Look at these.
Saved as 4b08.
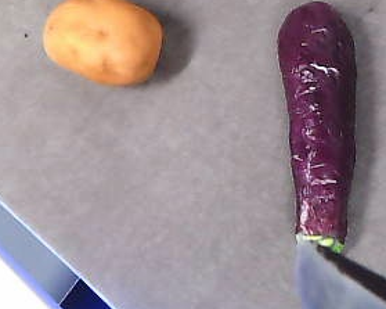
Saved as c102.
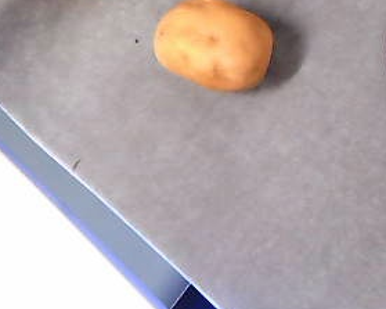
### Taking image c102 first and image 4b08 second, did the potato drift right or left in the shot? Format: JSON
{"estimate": "left"}

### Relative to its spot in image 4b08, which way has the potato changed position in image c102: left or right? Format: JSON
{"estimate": "right"}

